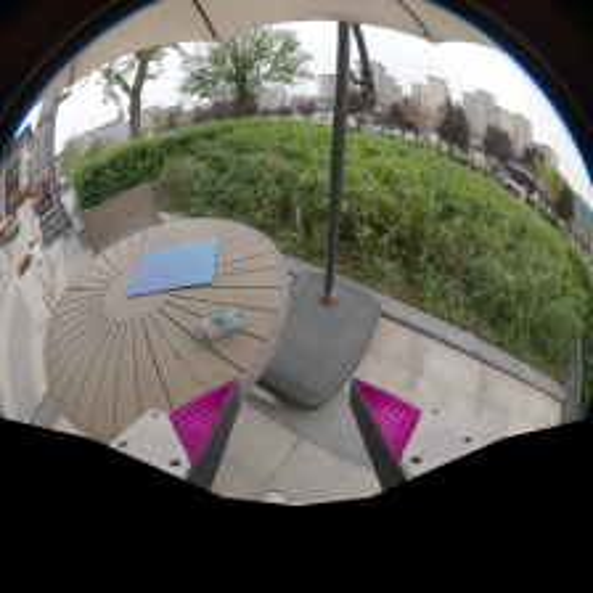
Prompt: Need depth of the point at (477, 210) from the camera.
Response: ~1.07m.

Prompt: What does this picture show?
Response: It shows an outdoor patio with a round slatted table holding a flat blue item and a small patterned object, next to an umbrella pole and a green hedge, with tall buildings in the distance.

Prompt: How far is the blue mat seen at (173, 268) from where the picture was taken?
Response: ~0.56m.

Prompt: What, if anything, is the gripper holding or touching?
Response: The gripper is open and isn't holding anything.

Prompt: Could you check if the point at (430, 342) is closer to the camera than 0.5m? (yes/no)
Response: No.

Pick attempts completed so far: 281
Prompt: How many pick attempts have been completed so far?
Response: So far, 281 pick attempts have been completed.

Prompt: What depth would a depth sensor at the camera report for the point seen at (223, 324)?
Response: ~0.41m.

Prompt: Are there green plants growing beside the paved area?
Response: Yes, green plants grow alongside the paving.

